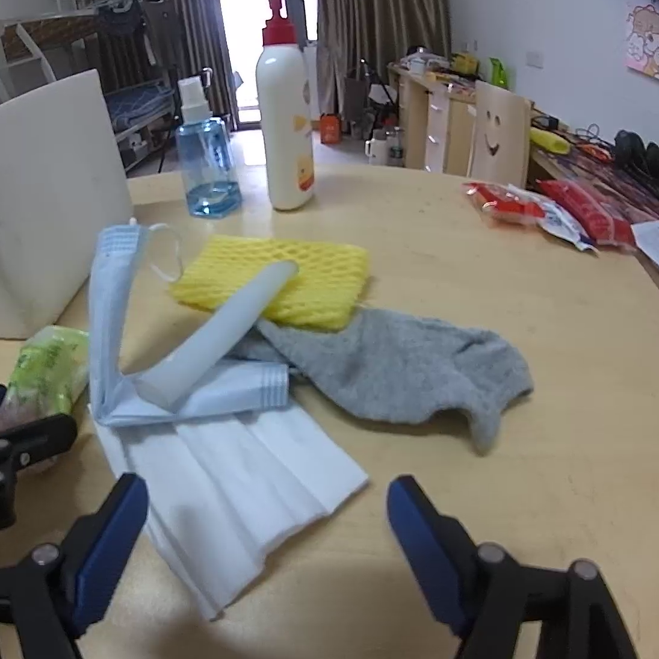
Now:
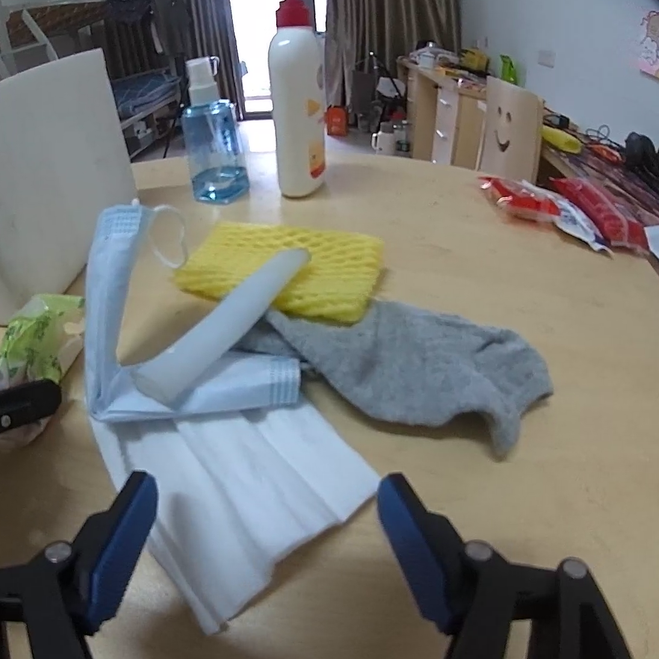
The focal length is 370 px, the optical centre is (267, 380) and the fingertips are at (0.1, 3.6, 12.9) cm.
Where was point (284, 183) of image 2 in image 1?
[274, 197]
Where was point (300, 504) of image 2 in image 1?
[291, 498]
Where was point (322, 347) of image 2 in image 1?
[309, 353]
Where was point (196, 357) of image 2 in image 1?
[193, 364]
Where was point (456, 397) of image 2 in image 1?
[435, 395]
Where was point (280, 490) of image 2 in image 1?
[273, 486]
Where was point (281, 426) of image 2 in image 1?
[272, 427]
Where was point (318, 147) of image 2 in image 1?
[307, 161]
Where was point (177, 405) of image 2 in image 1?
[175, 410]
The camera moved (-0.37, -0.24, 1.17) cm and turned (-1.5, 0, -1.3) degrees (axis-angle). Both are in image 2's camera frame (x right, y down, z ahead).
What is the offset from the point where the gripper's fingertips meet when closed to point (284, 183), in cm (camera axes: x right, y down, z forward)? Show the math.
Same point in image 1: (274, 197)
Lens distortion: too large to triangulate
Depth ~ 26.7 cm
Right of the camera ~ 1.4 cm
Down from the camera ~ -15.9 cm
From the fingertips = (right, down, depth) - fingertips = (1.4, -15.9, 26.7) - (0.1, 3.6, 12.9) = (1.3, -19.5, 13.8) cm
Between the fingers? no
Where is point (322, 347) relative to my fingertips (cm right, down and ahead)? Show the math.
Same point in image 1: (309, 353)
Lens distortion: small
Without the rotation = (309, 353) rotated by (1.5, 0, 1.3) degrees = (310, 344)
Shift in x = 310 - 322 = -12 px
Pixels from centre = 310 - 267 = 43 px
Depth = (focal length * move right - pixels from centre * move ahead) / shift = (370 * (-0.37) - 43 * 1.17) / (-12) = (-136.9 - 50.31) / (-12) = -187.21 / (-12) = 15.6 cm
Right of the camera = (x - centre x) * depth / focal length = (322 - 267) * 15.6 / 370 = 2.3 cm
Down from the camera = (y - centre y) * depth / focal length = (347 - 380) * 15.6 / 370 = -1.4 cm
From the fingertips = (right, down, depth) - fingertips = (2.3, -1.4, 15.6) - (0.1, 3.6, 12.9) = (2.2, -5.0, 2.7) cm
Between the fingers? no
